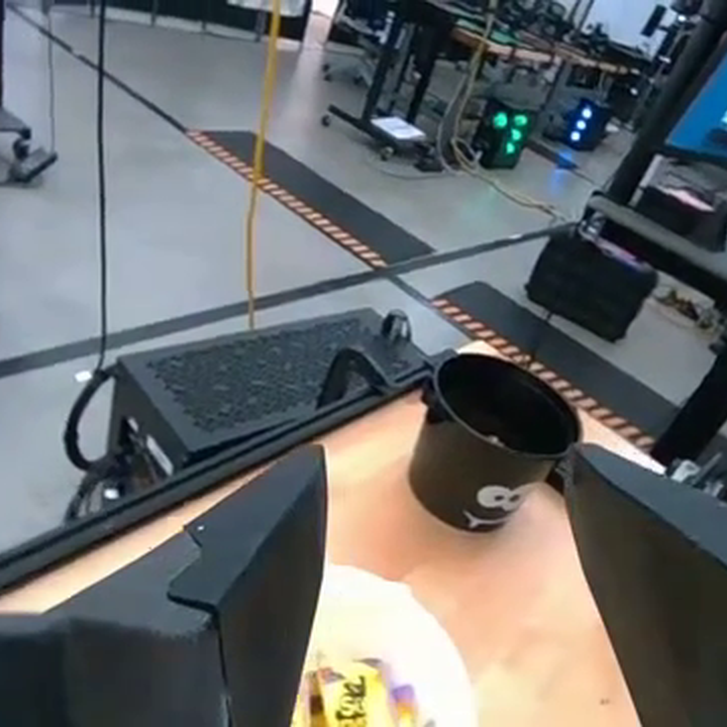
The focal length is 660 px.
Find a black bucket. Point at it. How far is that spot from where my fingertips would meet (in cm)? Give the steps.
Where the fingertips would meet: at (443, 484), depth ≈ 11.0 cm
Black bucket: at (509, 402), depth ≈ 67.6 cm
Ahead = object depth - fingertip depth = 67.6 - 11.0 = 56.6 cm
Right of the fingertips ≈ 12.1 cm
Down from the fingertips ≈ 1.5 cm
Total distance = sqrt(ahead^2 + right^2 + down^2) = sqrt(56.6^2 + 12.1^2 + 1.5^2) = 57.9 cm
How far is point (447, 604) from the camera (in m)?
0.54
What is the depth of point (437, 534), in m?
0.60
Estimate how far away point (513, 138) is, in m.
4.77
